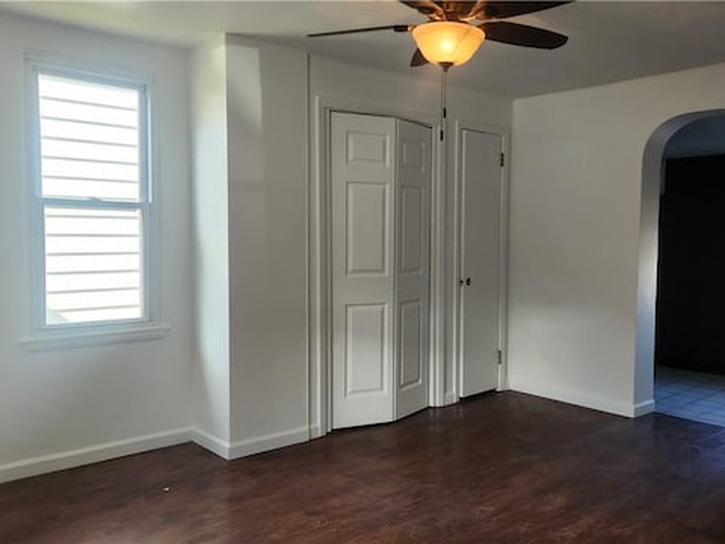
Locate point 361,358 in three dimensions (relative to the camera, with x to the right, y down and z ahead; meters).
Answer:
(0.00, 0.57, 4.31)

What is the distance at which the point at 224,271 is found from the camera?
371cm

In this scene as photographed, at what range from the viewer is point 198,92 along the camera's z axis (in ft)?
12.7

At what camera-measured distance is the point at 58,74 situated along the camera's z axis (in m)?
3.48

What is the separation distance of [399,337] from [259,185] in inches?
57.1

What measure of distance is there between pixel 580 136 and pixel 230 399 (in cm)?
310

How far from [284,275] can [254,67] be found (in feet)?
3.92

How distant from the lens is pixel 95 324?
3.67m

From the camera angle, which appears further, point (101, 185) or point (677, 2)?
point (101, 185)

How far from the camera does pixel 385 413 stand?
442 cm

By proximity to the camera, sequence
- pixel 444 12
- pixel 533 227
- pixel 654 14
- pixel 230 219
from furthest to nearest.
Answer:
pixel 533 227
pixel 230 219
pixel 654 14
pixel 444 12

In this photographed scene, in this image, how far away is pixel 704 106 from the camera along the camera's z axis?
4.14m

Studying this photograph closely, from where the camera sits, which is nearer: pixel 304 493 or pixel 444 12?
pixel 444 12

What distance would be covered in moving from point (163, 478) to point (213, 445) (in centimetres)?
43

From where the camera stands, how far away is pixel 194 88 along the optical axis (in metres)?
3.91

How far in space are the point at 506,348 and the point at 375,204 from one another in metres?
1.85

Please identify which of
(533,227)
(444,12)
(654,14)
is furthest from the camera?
(533,227)

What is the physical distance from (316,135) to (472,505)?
2.27 meters

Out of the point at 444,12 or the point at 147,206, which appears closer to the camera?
the point at 444,12

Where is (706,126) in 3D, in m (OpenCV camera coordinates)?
(2.81, -1.19, 5.35)

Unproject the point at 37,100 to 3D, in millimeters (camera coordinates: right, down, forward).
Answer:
(-1665, -877, 3410)

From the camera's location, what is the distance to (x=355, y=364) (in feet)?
14.1

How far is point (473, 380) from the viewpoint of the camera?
5112 millimetres
